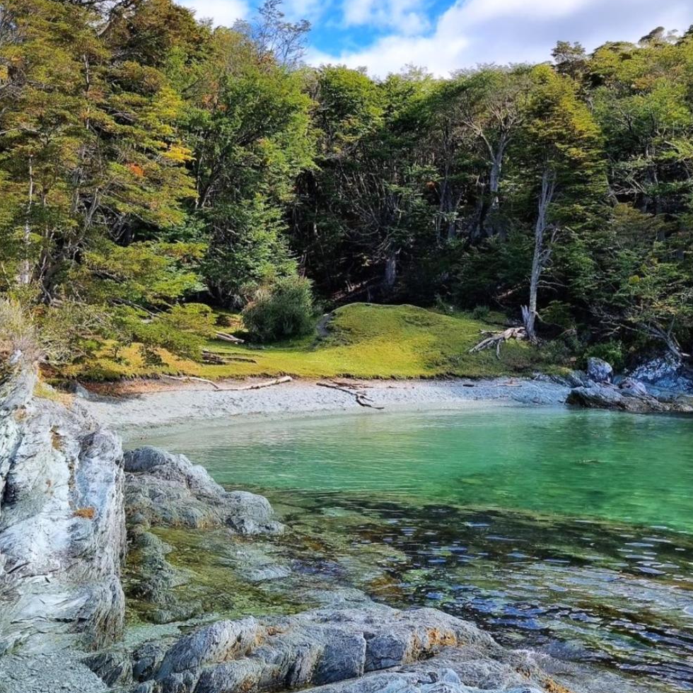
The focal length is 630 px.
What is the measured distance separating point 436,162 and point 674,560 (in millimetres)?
46417

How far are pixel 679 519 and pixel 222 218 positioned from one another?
33.0 metres

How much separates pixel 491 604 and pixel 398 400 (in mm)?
21162

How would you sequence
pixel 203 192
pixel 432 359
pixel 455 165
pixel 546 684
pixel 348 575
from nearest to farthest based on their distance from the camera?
pixel 546 684
pixel 348 575
pixel 432 359
pixel 203 192
pixel 455 165

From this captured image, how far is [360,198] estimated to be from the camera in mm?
49666

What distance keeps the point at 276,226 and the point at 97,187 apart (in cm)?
2367

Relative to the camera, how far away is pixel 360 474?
14199mm

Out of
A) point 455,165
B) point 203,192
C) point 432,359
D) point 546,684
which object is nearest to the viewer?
point 546,684

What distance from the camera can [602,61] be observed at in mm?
49318

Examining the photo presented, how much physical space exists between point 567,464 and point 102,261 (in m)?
15.8

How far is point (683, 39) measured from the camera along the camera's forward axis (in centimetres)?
5288

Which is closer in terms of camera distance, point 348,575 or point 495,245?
point 348,575

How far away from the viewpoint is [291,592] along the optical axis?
6.48 m

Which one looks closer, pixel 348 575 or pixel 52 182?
pixel 348 575

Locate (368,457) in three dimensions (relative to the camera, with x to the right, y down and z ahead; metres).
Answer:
(0.55, 2.88, 16.17)

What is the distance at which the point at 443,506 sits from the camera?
11201 millimetres

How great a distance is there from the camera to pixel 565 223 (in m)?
38.3

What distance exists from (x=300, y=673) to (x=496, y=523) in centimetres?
638

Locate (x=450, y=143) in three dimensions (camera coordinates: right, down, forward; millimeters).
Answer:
(8045, -15637, 49065)

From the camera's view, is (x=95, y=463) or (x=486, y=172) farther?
(x=486, y=172)

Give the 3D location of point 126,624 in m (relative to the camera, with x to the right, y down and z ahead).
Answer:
(-1.88, 2.37, 5.28)

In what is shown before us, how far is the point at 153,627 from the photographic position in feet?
17.2

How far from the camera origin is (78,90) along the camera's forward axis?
21.6 meters
